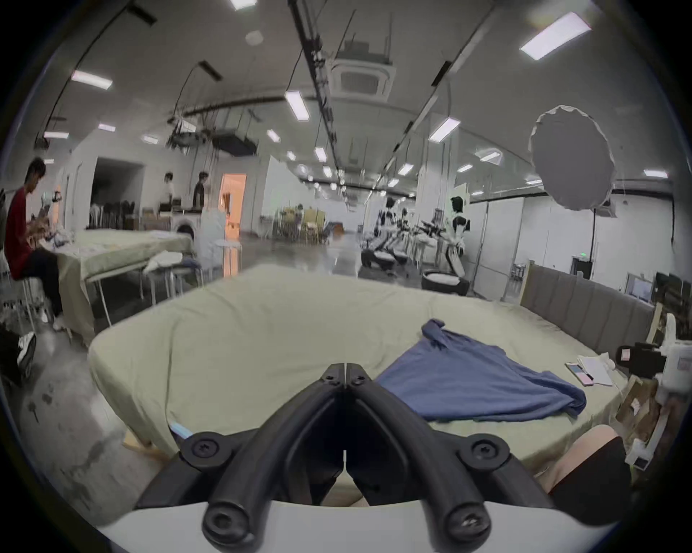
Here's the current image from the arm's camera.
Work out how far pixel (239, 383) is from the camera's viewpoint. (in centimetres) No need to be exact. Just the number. 31
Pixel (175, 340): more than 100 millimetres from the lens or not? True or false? true
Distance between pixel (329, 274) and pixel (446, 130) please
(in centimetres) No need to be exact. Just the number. 464
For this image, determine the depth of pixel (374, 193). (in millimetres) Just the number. 8209
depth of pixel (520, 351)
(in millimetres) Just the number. 550
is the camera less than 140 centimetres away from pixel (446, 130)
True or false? false
